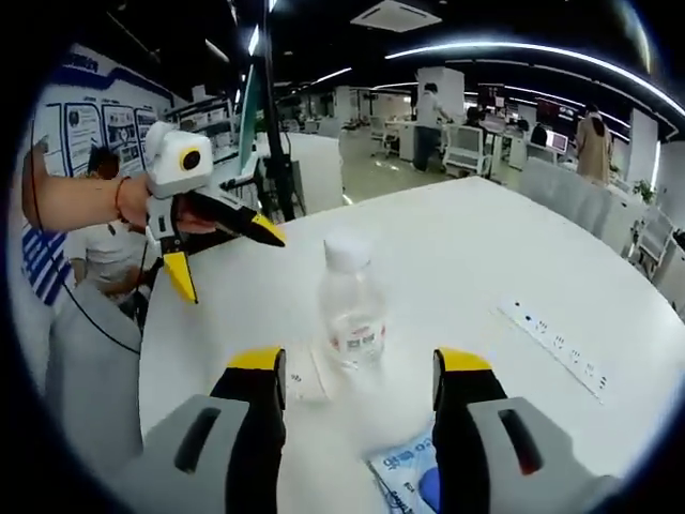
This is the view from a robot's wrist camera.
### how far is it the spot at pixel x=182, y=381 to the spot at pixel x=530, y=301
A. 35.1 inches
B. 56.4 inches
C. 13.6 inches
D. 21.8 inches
D

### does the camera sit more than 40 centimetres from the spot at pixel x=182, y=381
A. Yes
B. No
B

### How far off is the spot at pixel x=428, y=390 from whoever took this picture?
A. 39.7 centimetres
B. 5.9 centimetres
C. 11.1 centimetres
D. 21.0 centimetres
D

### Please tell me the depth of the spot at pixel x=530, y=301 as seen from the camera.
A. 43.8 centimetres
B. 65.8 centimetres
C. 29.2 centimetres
C

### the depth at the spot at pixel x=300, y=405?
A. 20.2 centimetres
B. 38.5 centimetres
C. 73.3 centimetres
A

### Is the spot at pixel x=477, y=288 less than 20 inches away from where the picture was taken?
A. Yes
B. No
A

